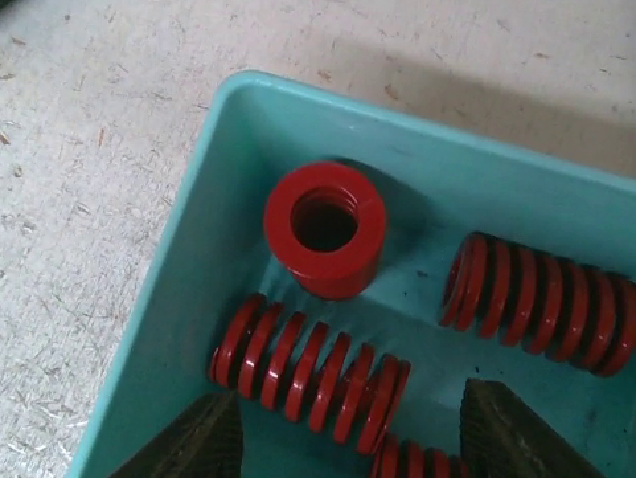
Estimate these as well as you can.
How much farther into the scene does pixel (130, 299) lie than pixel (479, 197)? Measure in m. 0.047
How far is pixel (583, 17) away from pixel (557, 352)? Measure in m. 0.129
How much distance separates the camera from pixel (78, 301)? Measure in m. 0.179
